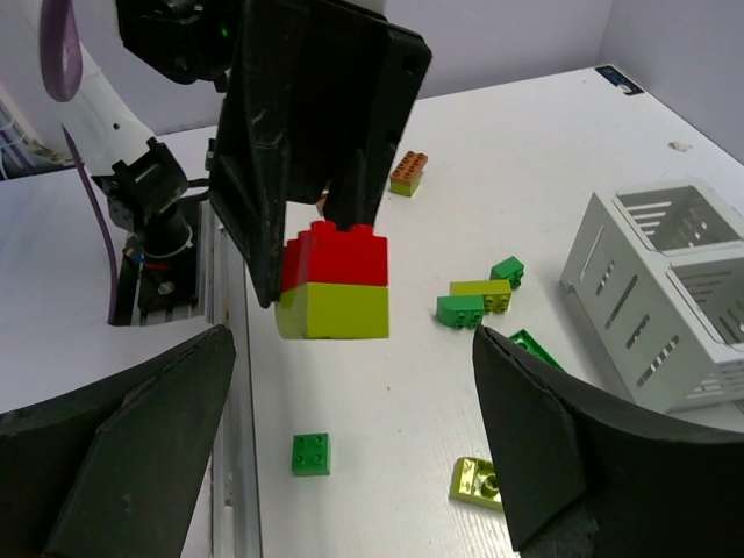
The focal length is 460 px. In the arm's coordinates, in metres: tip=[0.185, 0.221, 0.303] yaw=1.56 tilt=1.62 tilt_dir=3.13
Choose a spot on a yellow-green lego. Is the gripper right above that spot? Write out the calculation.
Yellow-green lego: at (316, 310)
Where the gripper would land: (384, 547)
Offset right in the image ~ -0.013 m
Offset up in the image ~ 0.011 m
Image right, in the arm's axes = (cos(yaw), sin(yaw)) = (cos(1.56), sin(1.56)) = (0.011, 1.000)
Image up, in the arm's axes = (-sin(yaw), cos(yaw)) = (-1.000, 0.011)
Move = offset right * image right + offset up * image up = -0.013 * (0.011, 1.000) + 0.011 * (-1.000, 0.011) = (-0.011, -0.013) m
Goal = tip + move = (0.185, 0.221) + (-0.011, -0.013) = (0.174, 0.208) m
Distance to move = sqrt((-0.011)**2 + (-0.013)**2) = 0.017 m
Lined up (within 0.02 m)? 0.017 < 0.02, so yes
